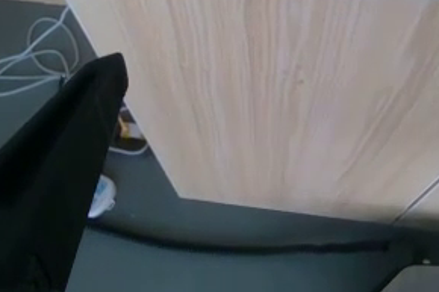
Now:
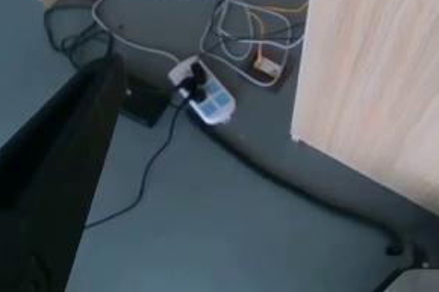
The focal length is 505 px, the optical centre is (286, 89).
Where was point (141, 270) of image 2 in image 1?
out of view
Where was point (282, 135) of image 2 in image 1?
[172, 198]
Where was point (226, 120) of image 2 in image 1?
[110, 205]
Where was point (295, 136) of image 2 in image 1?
[185, 197]
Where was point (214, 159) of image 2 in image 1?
[111, 252]
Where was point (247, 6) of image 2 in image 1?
hidden
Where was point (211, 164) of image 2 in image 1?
[109, 258]
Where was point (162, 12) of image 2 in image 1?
[1, 114]
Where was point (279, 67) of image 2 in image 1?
hidden
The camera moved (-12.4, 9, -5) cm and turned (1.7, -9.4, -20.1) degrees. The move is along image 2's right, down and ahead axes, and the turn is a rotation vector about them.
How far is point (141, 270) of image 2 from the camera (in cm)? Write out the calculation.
Match in image 1: out of view, so can't triangulate
Estimated depth ≈ 98.9 cm
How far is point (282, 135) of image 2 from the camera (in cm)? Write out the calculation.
Match in image 1: (172, 198)
Lens distortion: small
With the camera's turn undone = (172, 198) rotated by (-1.7, 9.4, 20.1) degrees = (223, 179)
Parallax in x = 223 − 282 = -59 px
Pixels from centre = 223 − 286 = -63 px
Depth = (focal length × move right − pixels from centre × move ahead) / parallax = (505 × (-12.4) − (-63) × (-5)) / (-59) = (-6262 − 315) / (-59) = -6577 / (-59) = 111.5 cm
